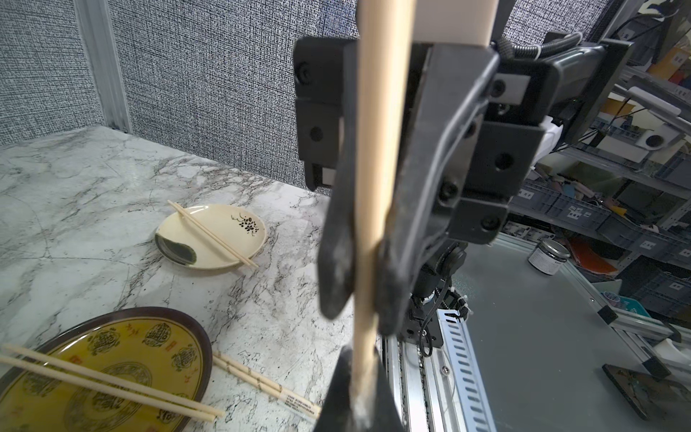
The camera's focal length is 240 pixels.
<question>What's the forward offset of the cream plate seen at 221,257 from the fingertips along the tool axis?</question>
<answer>23.2 cm</answer>
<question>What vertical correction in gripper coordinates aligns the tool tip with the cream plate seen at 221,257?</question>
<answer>down: 12.0 cm</answer>
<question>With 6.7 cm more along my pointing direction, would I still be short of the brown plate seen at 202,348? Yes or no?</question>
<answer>yes</answer>
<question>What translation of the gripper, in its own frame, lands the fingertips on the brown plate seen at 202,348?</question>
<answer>left: 15.5 cm, down: 13.3 cm and forward: 10.3 cm</answer>
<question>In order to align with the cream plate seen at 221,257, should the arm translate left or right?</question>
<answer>left</answer>
